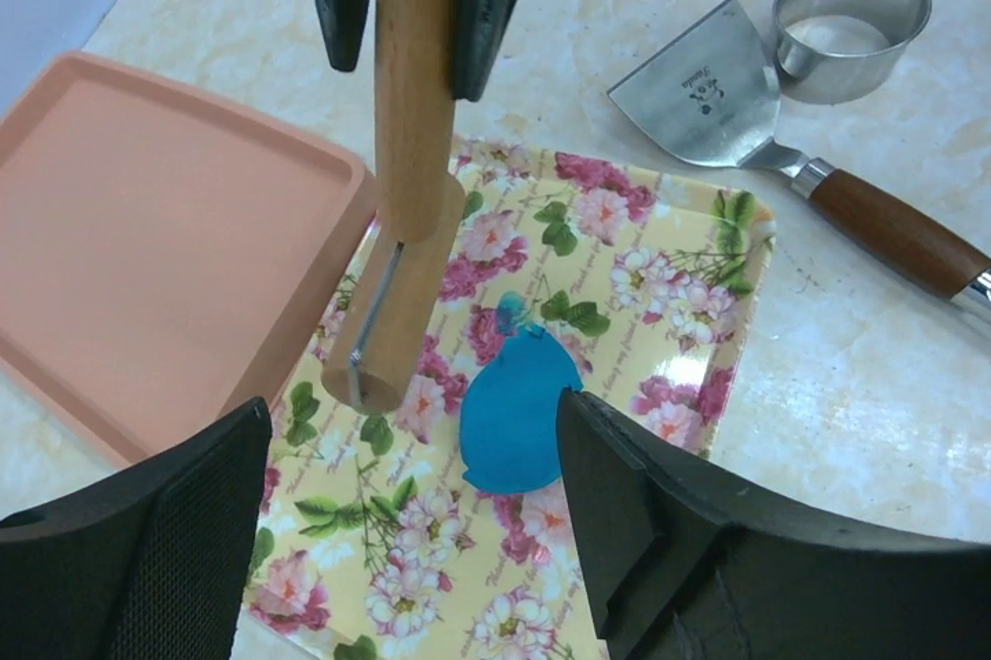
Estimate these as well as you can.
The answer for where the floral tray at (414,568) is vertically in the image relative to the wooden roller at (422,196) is down.
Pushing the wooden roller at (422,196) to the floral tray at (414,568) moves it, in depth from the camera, farther
